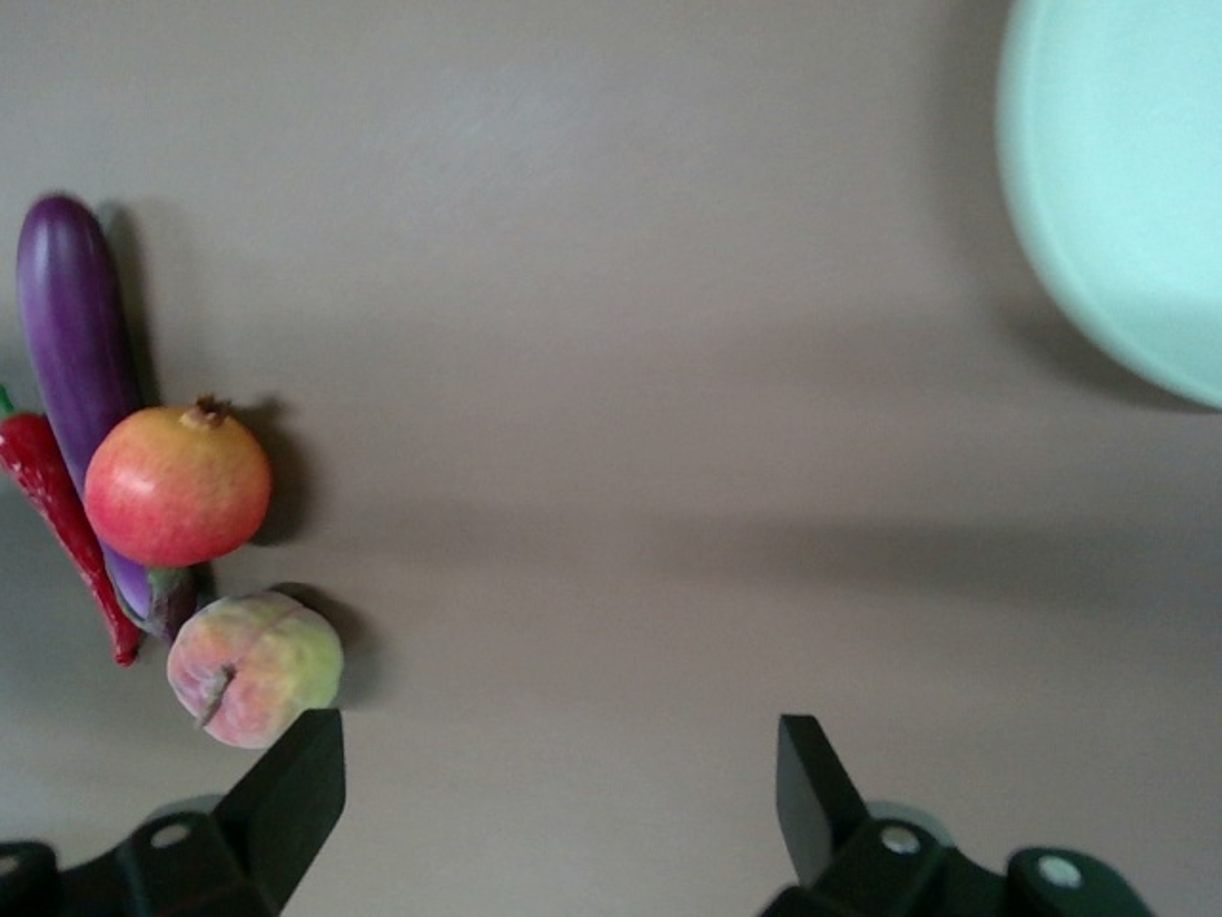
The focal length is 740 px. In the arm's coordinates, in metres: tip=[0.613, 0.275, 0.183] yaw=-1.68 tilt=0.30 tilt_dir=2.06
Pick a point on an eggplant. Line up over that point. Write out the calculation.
Eggplant: pixel (69, 304)
Spot straight below the gripper: (686, 484)
Offset right in the picture ≈ -0.295 m
Offset up in the picture ≈ 0.081 m
Picture right, in the arm's axes = (cos(yaw), sin(yaw)) = (cos(-1.68), sin(-1.68)) = (-0.109, -0.994)
Picture up, in the arm's axes = (-sin(yaw), cos(yaw)) = (0.994, -0.109)
Move = offset right × picture right + offset up × picture up = -0.295 × (-0.109, -0.994) + 0.081 × (0.994, -0.109) = (0.113, 0.284) m
Goal = tip + move = (0.613, 0.275) + (0.113, 0.284) = (0.726, 0.559) m
Distance to move = √(0.113² + 0.284²) = 0.306 m
Lined up before moving (within 0.02 m)? 0.306 ≥ 0.02, so no
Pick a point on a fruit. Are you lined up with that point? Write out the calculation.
Fruit: pixel (256, 660)
Spot straight below the gripper: (686, 484)
Offset right in the picture ≈ -0.203 m
Offset up in the picture ≈ -0.087 m
Picture right, in the arm's axes = (cos(yaw), sin(yaw)) = (cos(-1.68), sin(-1.68)) = (-0.109, -0.994)
Picture up, in the arm's axes = (-sin(yaw), cos(yaw)) = (0.994, -0.109)
Move = offset right × picture right + offset up × picture up = -0.203 × (-0.109, -0.994) + (-0.087) × (0.994, -0.109) = (-0.064, 0.211) m
Goal = tip + move = (0.613, 0.275) + (-0.064, 0.211) = (0.549, 0.486) m
Distance to move = √((-0.064)² + 0.211²) = 0.220 m
Lined up (within 0.02 m)? 0.220 ≥ 0.02, so no
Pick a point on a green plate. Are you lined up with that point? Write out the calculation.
Green plate: pixel (1110, 104)
Spot straight below the gripper: (686, 484)
Offset right in the picture ≈ 0.144 m
Offset up in the picture ≈ 0.148 m
Picture right, in the arm's axes = (cos(yaw), sin(yaw)) = (cos(-1.68), sin(-1.68)) = (-0.109, -0.994)
Picture up, in the arm's axes = (-sin(yaw), cos(yaw)) = (0.994, -0.109)
Move = offset right × picture right + offset up × picture up = 0.144 × (-0.109, -0.994) + 0.148 × (0.994, -0.109) = (0.131, -0.159) m
Goal = tip + move = (0.613, 0.275) + (0.131, -0.159) = (0.744, 0.116) m
Distance to move = √(0.131² + (-0.159)²) = 0.206 m
Lined up (within 0.02 m)? 0.206 ≥ 0.02, so no
